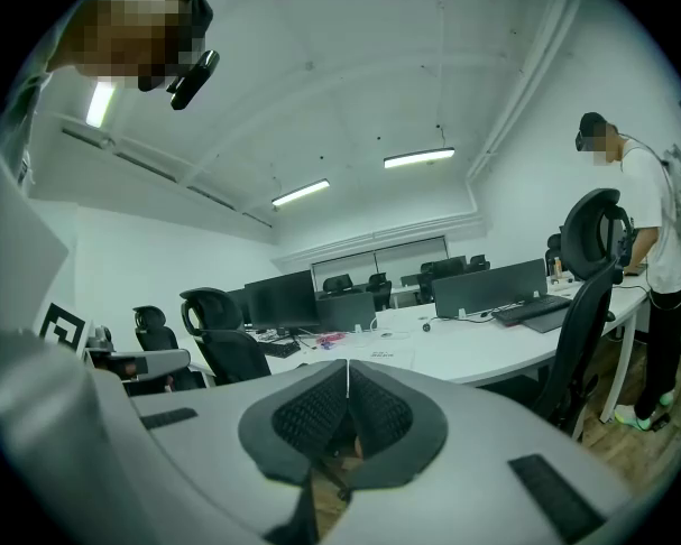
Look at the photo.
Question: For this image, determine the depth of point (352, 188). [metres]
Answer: 3.83 meters

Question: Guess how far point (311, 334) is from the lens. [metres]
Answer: 1.18 meters

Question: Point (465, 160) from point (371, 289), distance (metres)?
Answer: 3.51 meters

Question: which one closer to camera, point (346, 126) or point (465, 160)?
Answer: Point (346, 126)

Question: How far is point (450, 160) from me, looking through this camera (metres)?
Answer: 2.84 meters

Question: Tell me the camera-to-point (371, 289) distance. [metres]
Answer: 2.63 meters

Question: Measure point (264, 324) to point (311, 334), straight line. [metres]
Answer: 0.36 meters

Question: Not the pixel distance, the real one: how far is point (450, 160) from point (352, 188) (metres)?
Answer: 2.29 meters

